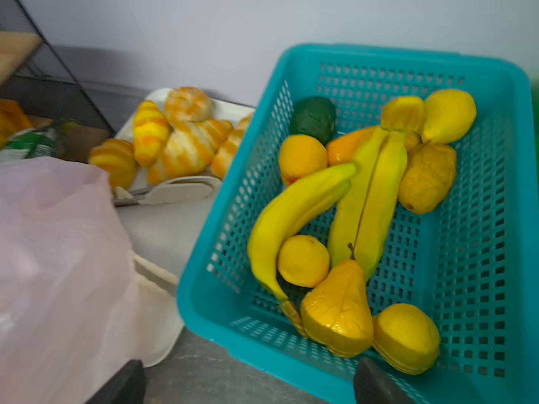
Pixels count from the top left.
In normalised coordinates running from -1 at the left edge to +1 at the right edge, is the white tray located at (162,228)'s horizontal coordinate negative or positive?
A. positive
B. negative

B.

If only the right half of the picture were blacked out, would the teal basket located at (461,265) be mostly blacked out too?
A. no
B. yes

B.

